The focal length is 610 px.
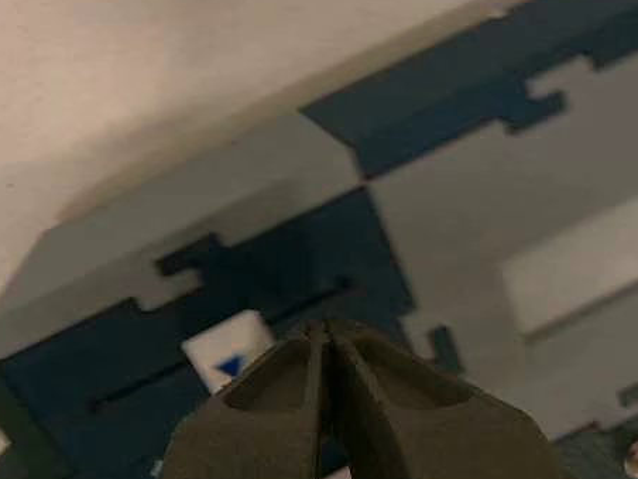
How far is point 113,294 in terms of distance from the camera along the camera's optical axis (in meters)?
0.14

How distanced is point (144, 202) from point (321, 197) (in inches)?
2.47

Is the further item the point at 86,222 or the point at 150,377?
the point at 86,222

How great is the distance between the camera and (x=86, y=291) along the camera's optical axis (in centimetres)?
14.1

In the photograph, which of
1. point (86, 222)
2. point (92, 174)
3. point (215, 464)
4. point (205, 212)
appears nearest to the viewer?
point (215, 464)

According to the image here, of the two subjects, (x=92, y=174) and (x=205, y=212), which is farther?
(x=92, y=174)

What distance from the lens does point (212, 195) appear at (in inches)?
6.06

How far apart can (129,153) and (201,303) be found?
0.09 metres

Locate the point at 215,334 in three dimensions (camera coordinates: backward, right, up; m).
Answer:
(-0.148, -0.025, -0.023)

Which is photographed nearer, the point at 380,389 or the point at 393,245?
the point at 380,389

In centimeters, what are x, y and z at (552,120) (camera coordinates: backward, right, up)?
(-15.3, 5.7, 2.9)

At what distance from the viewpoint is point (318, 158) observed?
14.4 cm

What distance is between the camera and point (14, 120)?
0.674 feet

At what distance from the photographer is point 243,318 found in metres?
0.15

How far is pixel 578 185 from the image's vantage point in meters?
0.16

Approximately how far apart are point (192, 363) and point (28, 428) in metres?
0.04

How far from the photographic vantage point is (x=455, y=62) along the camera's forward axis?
175mm

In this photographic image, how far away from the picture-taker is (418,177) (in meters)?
0.15

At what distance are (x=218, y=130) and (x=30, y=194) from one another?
0.07m

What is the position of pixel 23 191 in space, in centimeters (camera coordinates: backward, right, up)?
(-21.3, -10.6, 1.7)

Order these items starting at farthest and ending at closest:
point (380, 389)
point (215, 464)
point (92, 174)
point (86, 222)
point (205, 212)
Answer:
1. point (92, 174)
2. point (86, 222)
3. point (205, 212)
4. point (380, 389)
5. point (215, 464)

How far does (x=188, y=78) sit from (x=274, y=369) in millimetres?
139

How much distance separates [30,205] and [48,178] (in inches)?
0.48
